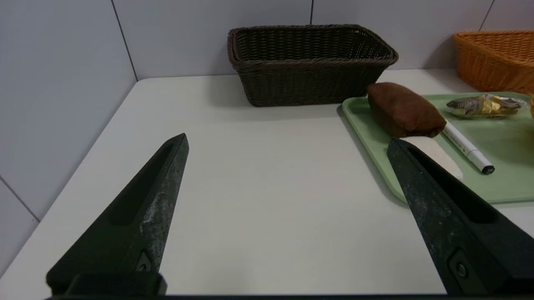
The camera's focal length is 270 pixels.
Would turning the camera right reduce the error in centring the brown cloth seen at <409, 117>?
Yes.
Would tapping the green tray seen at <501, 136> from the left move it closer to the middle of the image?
No.
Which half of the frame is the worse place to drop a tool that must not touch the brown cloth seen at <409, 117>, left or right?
Right.
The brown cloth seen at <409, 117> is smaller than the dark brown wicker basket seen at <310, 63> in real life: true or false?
True.
